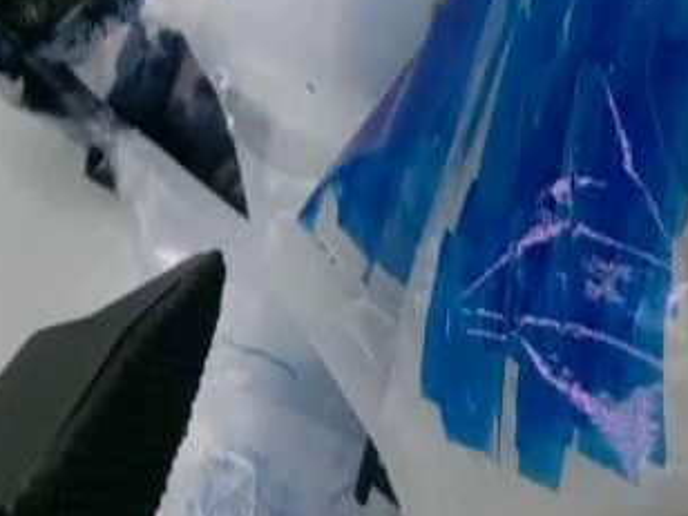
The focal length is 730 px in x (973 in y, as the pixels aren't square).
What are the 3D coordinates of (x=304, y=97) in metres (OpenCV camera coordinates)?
(-0.011, -0.038, 0.231)

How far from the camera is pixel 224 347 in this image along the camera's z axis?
0.206 metres

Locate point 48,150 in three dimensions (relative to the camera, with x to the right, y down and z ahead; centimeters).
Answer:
(-8.3, -2.3, 22.0)

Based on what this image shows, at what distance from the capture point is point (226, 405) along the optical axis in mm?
201

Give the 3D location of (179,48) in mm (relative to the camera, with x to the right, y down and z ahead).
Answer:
(-46, -45, 217)

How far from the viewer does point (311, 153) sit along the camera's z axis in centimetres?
23.0

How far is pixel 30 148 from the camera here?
0.219 meters

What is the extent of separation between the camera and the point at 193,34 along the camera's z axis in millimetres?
221

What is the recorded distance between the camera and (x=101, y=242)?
0.729 feet

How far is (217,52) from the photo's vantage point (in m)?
0.223

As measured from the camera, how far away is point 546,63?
131 millimetres

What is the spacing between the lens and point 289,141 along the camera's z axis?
0.752 ft
